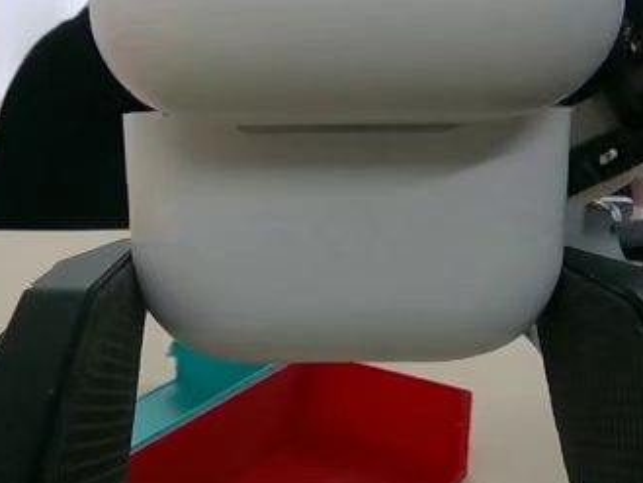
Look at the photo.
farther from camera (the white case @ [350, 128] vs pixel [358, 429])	Pixel [358, 429].
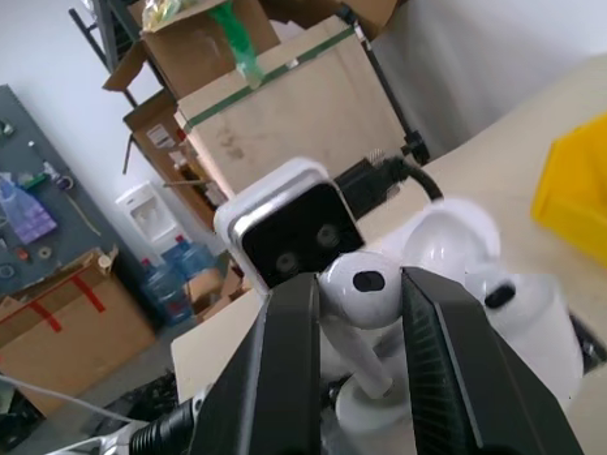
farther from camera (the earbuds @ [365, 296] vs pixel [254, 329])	The earbuds @ [365, 296].
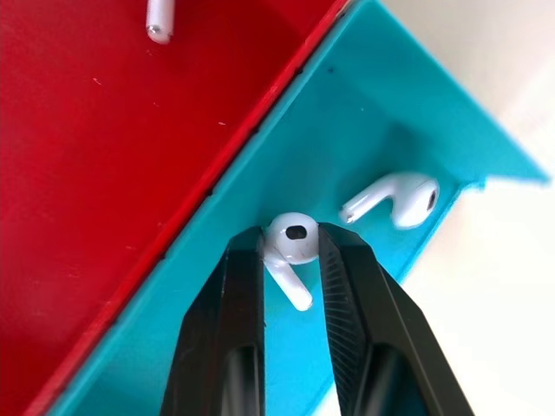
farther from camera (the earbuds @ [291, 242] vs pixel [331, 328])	The earbuds @ [291, 242].
